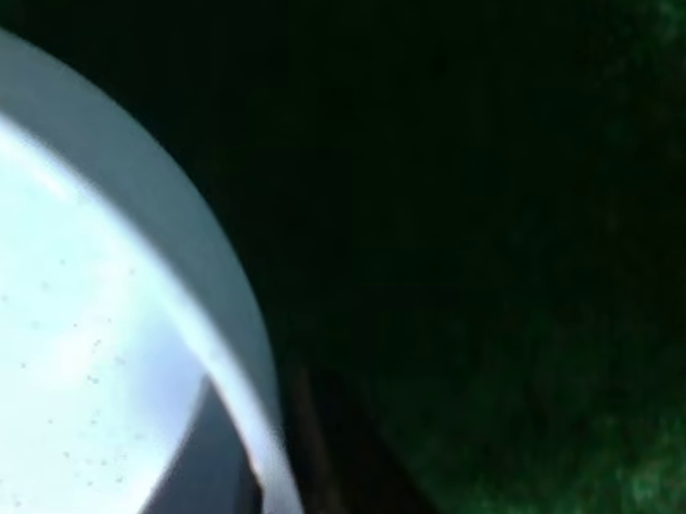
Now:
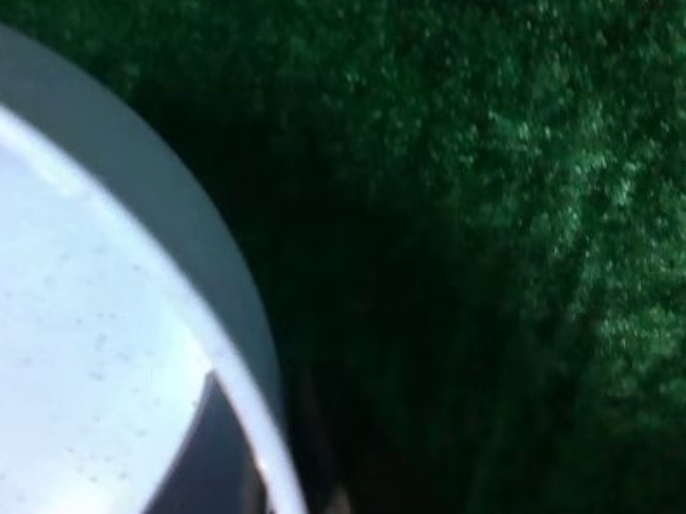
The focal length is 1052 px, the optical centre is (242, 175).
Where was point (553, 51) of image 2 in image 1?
out of view
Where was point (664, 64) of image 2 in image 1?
out of view
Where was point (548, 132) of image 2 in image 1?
out of view
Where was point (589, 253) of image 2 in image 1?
out of view
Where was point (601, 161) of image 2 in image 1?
out of view
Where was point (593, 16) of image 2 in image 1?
out of view
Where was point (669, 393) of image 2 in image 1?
out of view
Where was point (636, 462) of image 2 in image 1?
out of view
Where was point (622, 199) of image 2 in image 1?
out of view
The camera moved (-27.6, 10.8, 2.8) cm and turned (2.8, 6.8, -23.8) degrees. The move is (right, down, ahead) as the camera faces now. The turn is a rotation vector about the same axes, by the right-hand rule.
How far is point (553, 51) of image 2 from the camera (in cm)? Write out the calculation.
Match in image 1: out of view, so can't triangulate
Estimated depth ≈ 17.7 cm
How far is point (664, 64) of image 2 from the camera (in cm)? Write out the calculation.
Match in image 1: out of view, so can't triangulate
Estimated depth ≈ 17.7 cm
